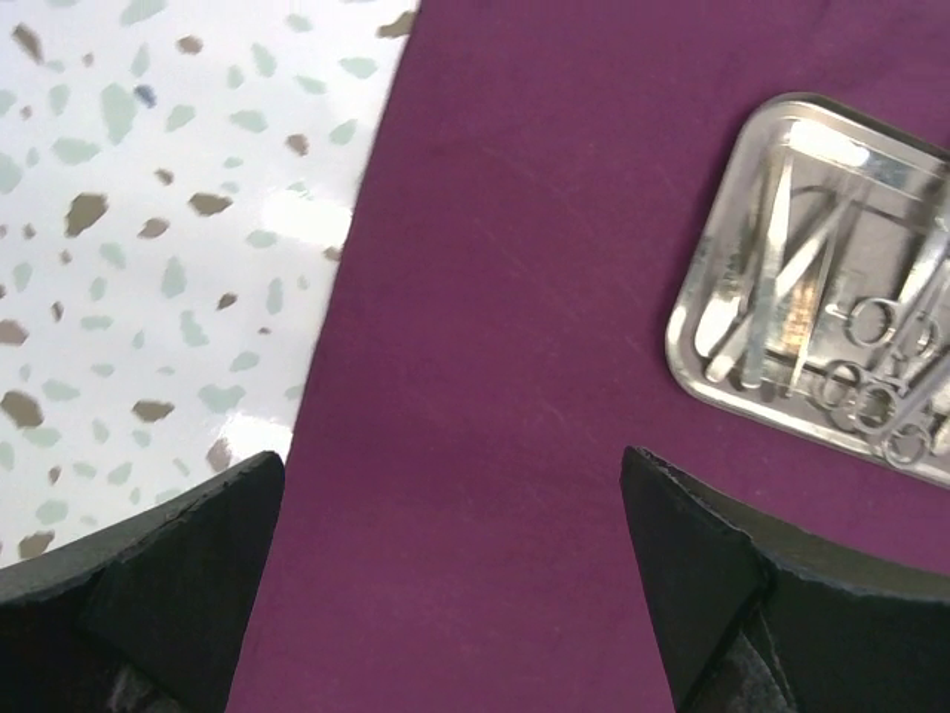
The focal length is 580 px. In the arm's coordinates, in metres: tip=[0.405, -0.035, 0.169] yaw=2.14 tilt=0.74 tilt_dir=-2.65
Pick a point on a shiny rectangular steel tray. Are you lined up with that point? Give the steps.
Shiny rectangular steel tray: at (809, 323)
Spot straight below the gripper: (442, 379)
Gap right in the image ~ 0.197 m
Gap up in the image ~ 0.030 m
Image right, in the arm's axes = (cos(yaw), sin(yaw)) = (cos(2.14), sin(2.14)) = (-0.539, 0.842)
Image up, in the arm's axes = (-sin(yaw), cos(yaw)) = (-0.842, -0.539)
Move = gap right * image right + gap up * image up = 0.197 * (-0.539, 0.842) + 0.030 * (-0.842, -0.539) = (-0.131, 0.150) m
Target = tip + move = (0.405, -0.035) + (-0.131, 0.150) = (0.274, 0.115) m
Distance to move = sqrt((-0.131)**2 + 0.150**2) = 0.199 m
Lined up (within 0.02 m)? 0.199 >= 0.02, so no
